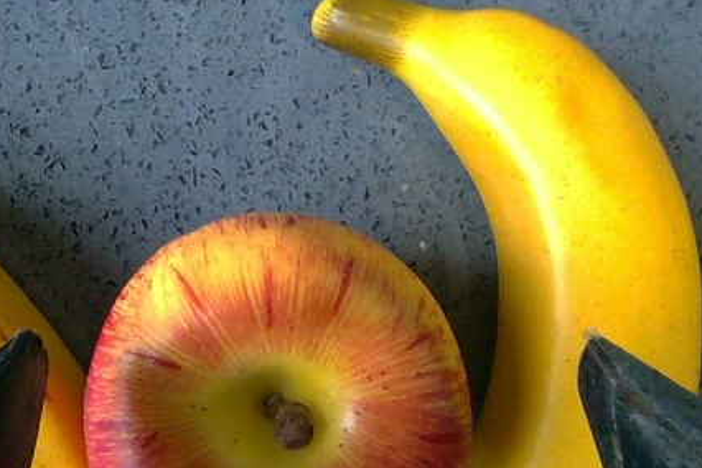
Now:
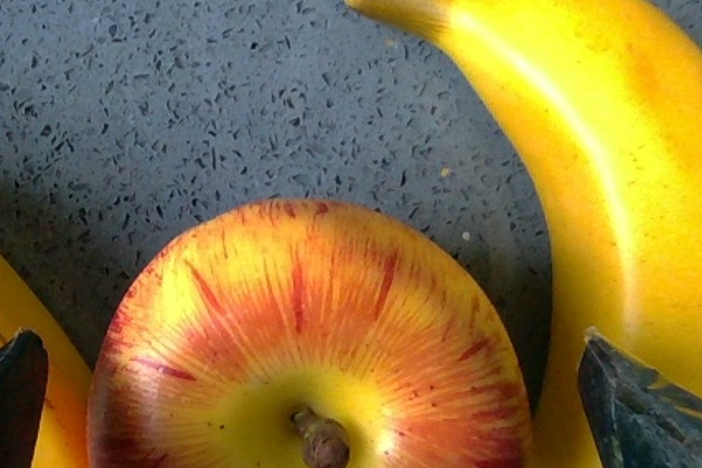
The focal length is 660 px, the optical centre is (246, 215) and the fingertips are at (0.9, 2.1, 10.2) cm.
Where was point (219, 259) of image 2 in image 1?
[201, 265]
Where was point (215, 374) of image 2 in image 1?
[197, 364]
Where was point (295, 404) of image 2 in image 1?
[268, 390]
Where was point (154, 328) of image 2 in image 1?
[144, 325]
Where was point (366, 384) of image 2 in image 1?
[328, 371]
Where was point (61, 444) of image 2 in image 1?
[59, 432]
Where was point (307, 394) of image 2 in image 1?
[277, 381]
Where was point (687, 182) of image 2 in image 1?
[607, 197]
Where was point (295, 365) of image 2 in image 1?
[267, 355]
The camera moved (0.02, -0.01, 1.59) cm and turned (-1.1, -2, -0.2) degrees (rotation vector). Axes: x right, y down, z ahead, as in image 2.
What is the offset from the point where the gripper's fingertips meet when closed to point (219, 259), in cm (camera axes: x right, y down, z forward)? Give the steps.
Same point in image 1: (201, 265)
Lens distortion: small
Corrected for the turn = (201, 265) rotated by (1.1, 2, 0.2) degrees = (224, 252)
Parallax in y = 252 - 259 = -7 px, too small to triangulate
Depth by eye ≈ 9.6 cm
Right of the camera = (x - centre x) * depth / focal length = (219 - 246) * 9.6 / 660 = -0.4 cm
Down from the camera = (y - centre y) * depth / focal length = (259 - 215) * 9.6 / 660 = 0.6 cm
Offset = (right, down, depth) - fingertips = (-0.4, 0.6, 9.6) - (0.9, 2.1, 10.2) = (-1.3, -1.5, -0.6) cm
Would the fingertips close on that exact spot? maybe
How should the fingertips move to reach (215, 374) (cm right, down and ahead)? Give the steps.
Same point in image 1: (197, 364)
Lens distortion: small
Corrected for the turn = (197, 364) rotated by (1.1, 2, 0.2) degrees = (220, 350)
Parallax in y = 350 - 374 = -24 px
Pixels from centre = 350 - 215 = 135 px
Depth = (focal length * move down - pixels from centre * move ahead) / parallax = (660 * (-0.01) - 135 * 1.59) / (-24) = (-6.6 - 214.65) / (-24) = -221.25 / (-24) = 9.2 cm
Right of the camera = (x - centre x) * depth / focal length = (215 - 246) * 9.2 / 660 = -0.4 cm
Down from the camera = (y - centre y) * depth / focal length = (374 - 215) * 9.2 / 660 = 2.2 cm
Offset = (right, down, depth) - fingertips = (-0.4, 2.2, 9.2) - (0.9, 2.1, 10.2) = (-1.3, 0.1, -1.0) cm
Would the fingertips close on that exact spot? yes
